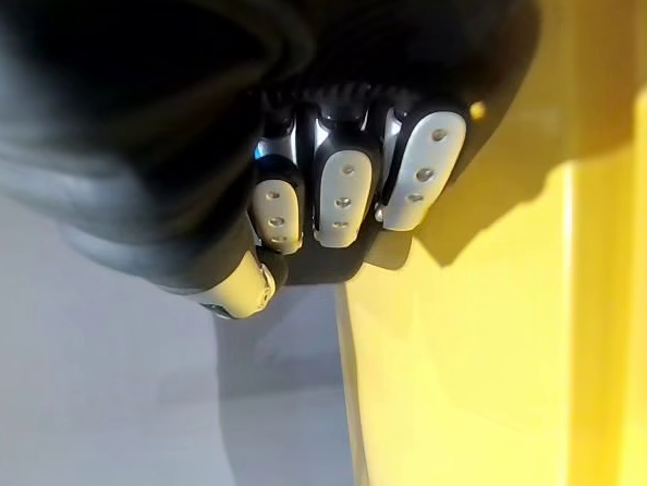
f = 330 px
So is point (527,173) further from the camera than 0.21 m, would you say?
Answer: no
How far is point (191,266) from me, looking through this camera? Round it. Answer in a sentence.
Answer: In camera coordinates, point (191,266) has a depth of 7 cm.
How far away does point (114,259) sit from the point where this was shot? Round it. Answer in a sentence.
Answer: Seen from the camera, point (114,259) lies at a depth of 7 cm.
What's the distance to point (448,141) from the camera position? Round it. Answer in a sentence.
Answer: From where the picture was taken, point (448,141) is about 8 cm away.
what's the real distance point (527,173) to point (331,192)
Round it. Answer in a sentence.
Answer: A straight line from point (527,173) to point (331,192) would be 5 cm long.
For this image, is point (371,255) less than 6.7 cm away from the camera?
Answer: no
